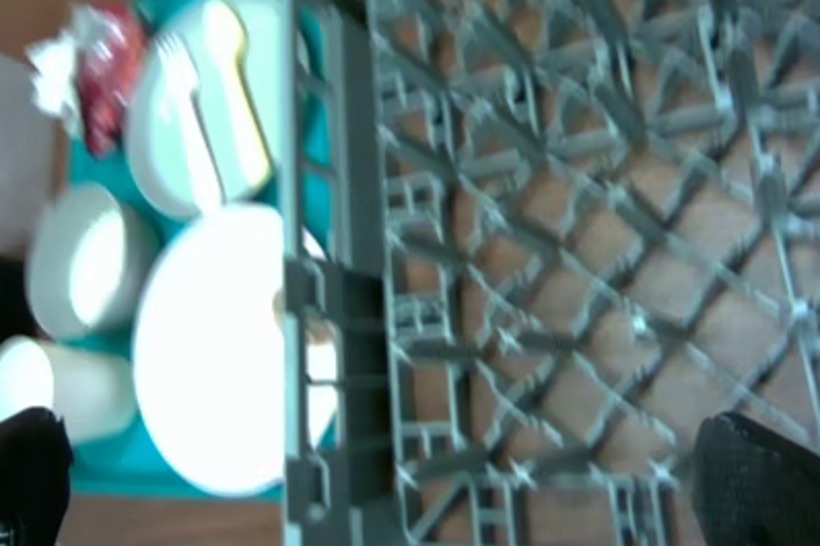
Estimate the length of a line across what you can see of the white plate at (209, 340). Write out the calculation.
True span ≈ 18.7 cm
Opposite edges: (210, 215), (210, 491)
Span in pixels = 491 − 215 = 276 px
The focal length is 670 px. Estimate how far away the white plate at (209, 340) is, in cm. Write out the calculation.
Distance from the camera = focal length × true span ÷ span in pixels = 670 × 18.7 ÷ 276 = 45.4 cm
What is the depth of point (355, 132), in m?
0.400
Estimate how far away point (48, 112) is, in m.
0.647
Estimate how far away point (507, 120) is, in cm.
35.5
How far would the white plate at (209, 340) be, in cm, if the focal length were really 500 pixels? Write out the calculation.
Distance from the camera = focal length × true span ÷ span in pixels = 500 × 18.7 ÷ 276 = 33.9 cm
